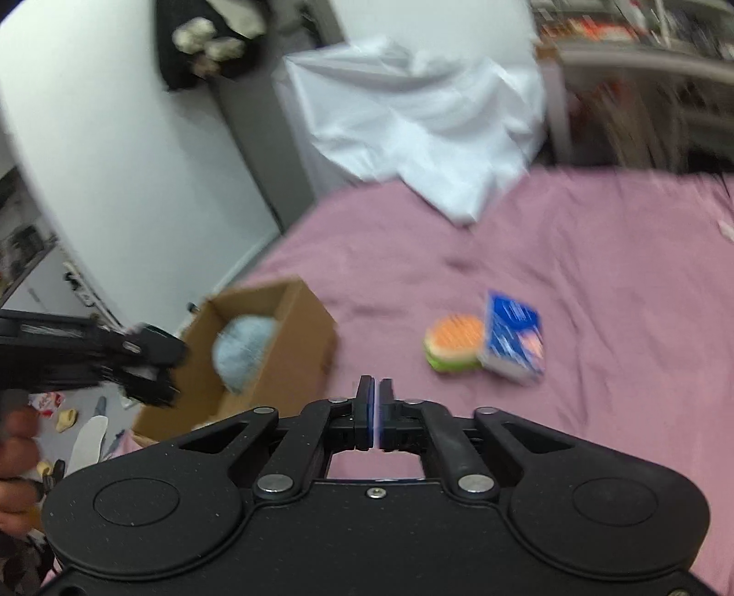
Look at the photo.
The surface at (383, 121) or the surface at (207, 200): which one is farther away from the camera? the surface at (207, 200)
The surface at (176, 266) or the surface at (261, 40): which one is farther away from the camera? the surface at (176, 266)
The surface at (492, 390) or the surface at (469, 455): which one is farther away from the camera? the surface at (492, 390)
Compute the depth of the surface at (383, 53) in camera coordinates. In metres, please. roughly 0.742 meters
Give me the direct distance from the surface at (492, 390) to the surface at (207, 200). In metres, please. roughly 1.511 meters
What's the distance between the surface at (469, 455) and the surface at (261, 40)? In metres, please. roughly 1.452 meters
